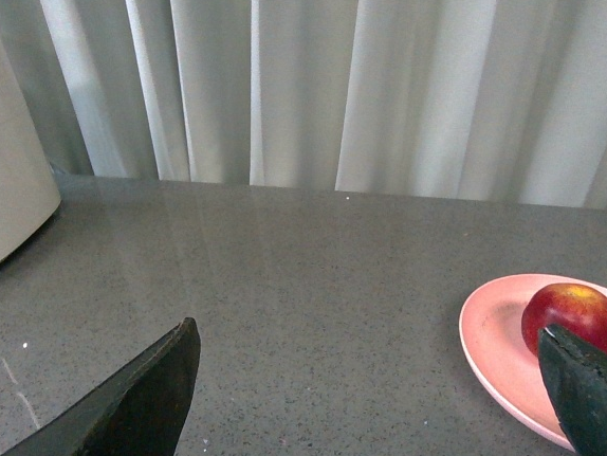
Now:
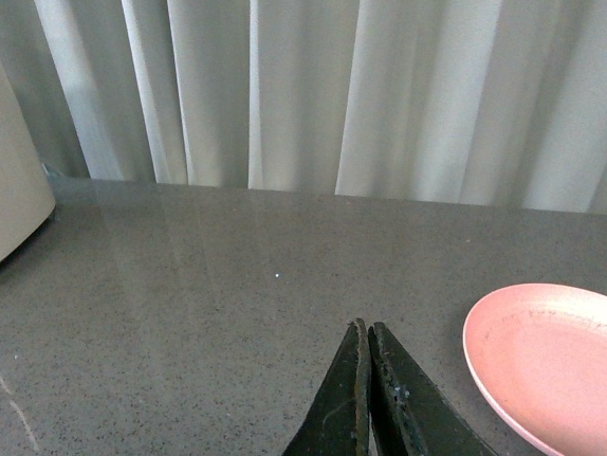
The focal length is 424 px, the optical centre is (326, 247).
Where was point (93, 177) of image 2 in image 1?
[97, 174]
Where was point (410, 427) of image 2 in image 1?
on the gripper
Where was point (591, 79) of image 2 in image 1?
[585, 76]
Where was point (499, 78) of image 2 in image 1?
[495, 75]
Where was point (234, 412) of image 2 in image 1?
[237, 396]
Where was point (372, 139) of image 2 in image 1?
[371, 135]
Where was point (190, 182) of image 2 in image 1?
[193, 179]
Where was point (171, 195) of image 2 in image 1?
[174, 191]
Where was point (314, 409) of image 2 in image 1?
on the gripper
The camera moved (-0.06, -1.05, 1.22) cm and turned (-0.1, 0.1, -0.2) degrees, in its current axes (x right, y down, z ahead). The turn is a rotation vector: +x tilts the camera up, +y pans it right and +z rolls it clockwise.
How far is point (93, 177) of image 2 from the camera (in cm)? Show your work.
Match in image 1: (97, 174)
Lens distortion: small
Corrected for the turn = (97, 174) rotated by (0.1, -0.1, 0.2) degrees = (96, 172)
Parallax in y = 172 − 177 = -5 px, too small to triangulate
Estimated depth ≈ 80.3 cm
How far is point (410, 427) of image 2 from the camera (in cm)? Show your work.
Match in image 1: it moves with the camera, so can't triangulate
Estimated depth ≈ 6.6 cm
